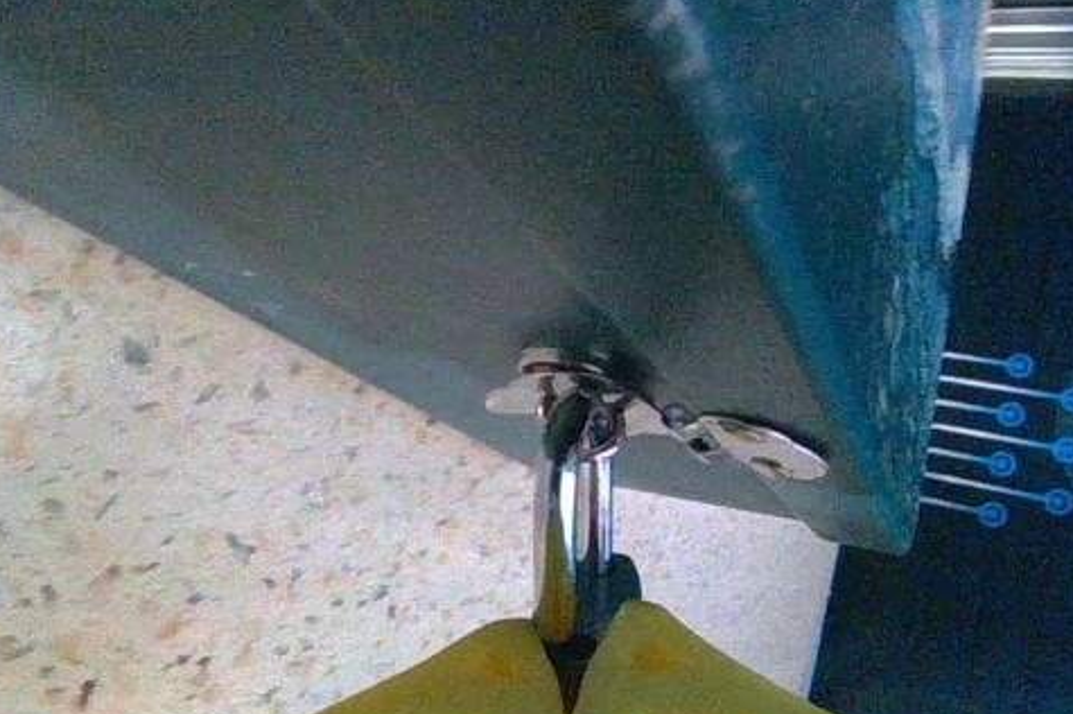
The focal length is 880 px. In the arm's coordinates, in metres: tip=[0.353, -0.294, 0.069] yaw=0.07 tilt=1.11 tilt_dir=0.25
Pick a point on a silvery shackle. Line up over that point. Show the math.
Silvery shackle: pixel (592, 495)
Spot straight below the gripper: (195, 542)
Gap right in the picture ≈ 0.002 m
Gap up in the picture ≈ 0.020 m
Picture right, in the arm's axes = (cos(yaw), sin(yaw)) = (cos(0.07), sin(0.07)) = (0.998, 0.070)
Picture up, in the arm's axes = (-sin(yaw), cos(yaw)) = (-0.070, 0.998)
Move = gap right * picture right + gap up * picture up = 0.002 * (0.998, 0.070) + 0.020 * (-0.070, 0.998) = (0.001, 0.020) m
Target = tip + move = (0.353, -0.294) + (0.001, 0.020) = (0.354, -0.274) m
Distance to move = sqrt(0.001^2 + 0.020^2) = 0.02002 m
Lined up to begin with (within 0.02 m)? 0.02002 >= 0.02, so no
